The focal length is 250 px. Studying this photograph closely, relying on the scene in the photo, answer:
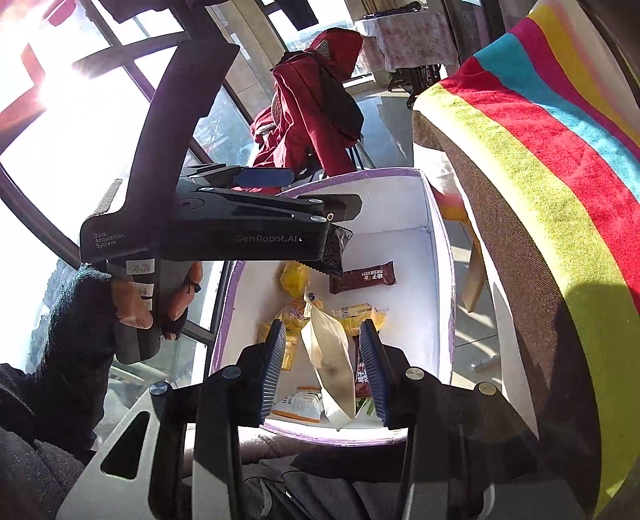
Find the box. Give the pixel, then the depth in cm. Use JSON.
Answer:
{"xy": [400, 208], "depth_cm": 35.7}

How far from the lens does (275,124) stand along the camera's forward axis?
97.1 centimetres

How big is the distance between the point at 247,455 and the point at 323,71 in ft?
2.839

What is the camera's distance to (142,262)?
0.096 metres

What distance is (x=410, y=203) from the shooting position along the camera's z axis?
0.343m

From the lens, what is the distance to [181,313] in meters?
0.149

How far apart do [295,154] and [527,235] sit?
0.764m

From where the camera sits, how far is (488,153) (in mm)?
110

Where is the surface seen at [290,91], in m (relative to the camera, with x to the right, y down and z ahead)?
(-0.072, -0.412, 0.474)

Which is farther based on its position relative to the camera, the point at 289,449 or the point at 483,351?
the point at 483,351

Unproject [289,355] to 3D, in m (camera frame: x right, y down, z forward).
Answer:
(-0.043, 0.125, 0.327)

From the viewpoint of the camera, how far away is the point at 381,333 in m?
0.314

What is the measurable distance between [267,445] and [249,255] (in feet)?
0.932

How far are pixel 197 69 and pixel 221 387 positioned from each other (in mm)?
122

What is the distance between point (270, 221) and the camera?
106 mm

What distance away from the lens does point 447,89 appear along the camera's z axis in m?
0.164

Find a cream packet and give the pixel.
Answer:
(328, 352)

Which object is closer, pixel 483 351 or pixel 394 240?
pixel 394 240

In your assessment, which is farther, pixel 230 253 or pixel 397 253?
pixel 397 253
